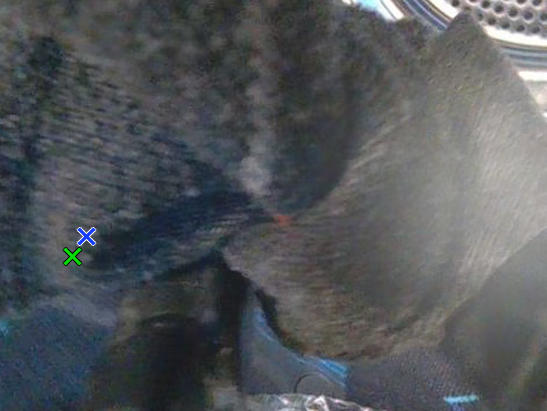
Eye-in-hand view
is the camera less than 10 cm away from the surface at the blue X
Yes
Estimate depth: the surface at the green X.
About 5.6 cm
